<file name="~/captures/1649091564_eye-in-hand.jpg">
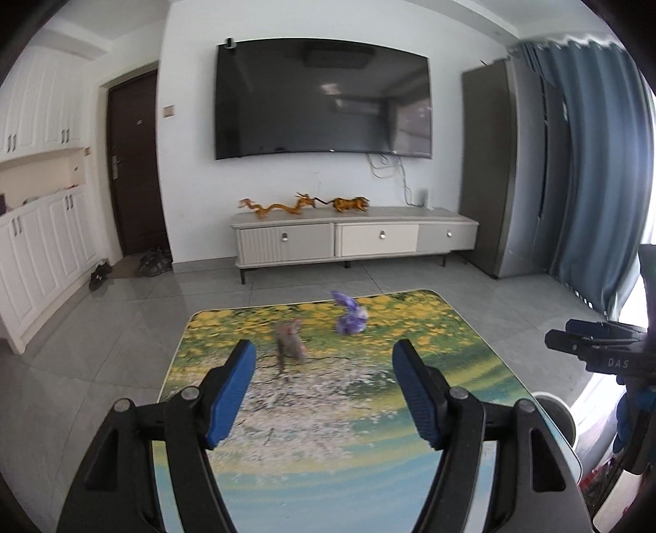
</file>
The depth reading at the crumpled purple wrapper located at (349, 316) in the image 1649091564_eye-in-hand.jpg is 0.45 metres.
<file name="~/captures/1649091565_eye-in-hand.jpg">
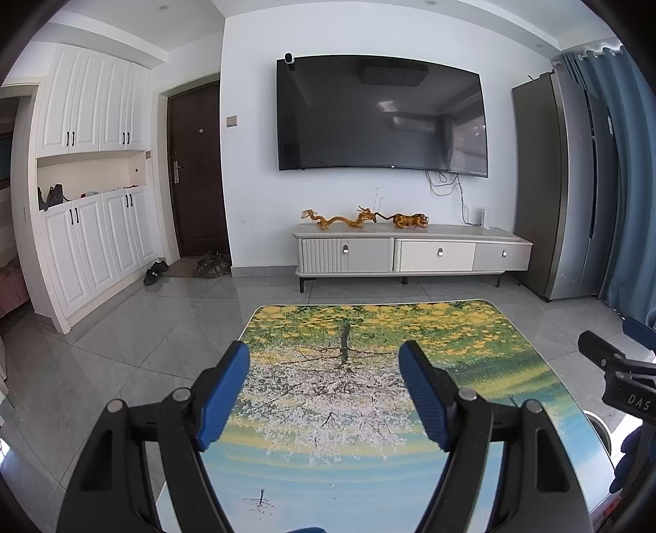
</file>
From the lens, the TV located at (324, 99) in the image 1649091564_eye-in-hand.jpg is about 1.37 metres away.
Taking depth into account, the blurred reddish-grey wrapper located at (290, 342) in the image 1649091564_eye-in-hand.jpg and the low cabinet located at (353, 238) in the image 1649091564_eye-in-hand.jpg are 1.27 metres apart.
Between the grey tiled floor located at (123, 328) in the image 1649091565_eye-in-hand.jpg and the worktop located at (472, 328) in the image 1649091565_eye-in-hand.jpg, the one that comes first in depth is the worktop.
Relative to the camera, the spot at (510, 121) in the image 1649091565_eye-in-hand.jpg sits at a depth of 1.37 metres.
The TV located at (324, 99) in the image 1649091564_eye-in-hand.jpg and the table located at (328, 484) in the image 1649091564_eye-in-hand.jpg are 1.82 metres apart.
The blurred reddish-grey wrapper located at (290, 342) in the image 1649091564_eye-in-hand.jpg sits 0.41 metres from the camera.
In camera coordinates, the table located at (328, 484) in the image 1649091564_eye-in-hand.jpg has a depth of 0.21 metres.
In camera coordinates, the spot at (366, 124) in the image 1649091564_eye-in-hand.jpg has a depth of 1.49 metres.
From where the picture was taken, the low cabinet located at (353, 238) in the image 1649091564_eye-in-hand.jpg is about 1.60 metres away.
